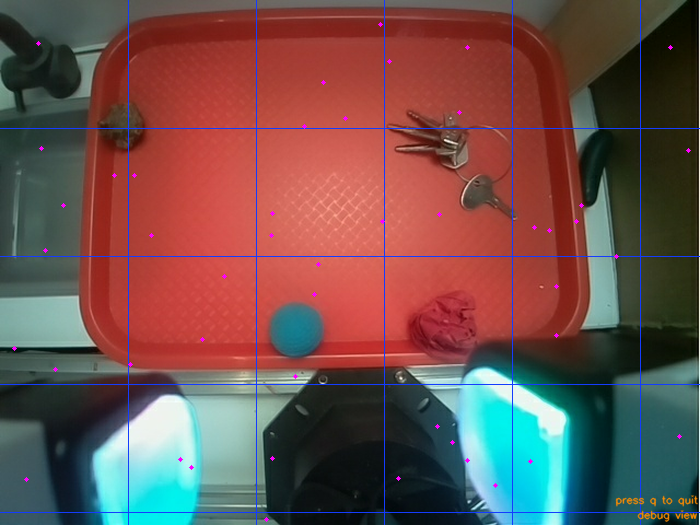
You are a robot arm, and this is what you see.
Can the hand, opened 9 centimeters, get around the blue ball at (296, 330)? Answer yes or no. yes
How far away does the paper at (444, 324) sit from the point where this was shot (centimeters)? 27.7 centimeters
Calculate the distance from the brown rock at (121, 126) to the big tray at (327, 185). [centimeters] 18.3 centimeters
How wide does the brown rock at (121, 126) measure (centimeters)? 3.3 centimeters
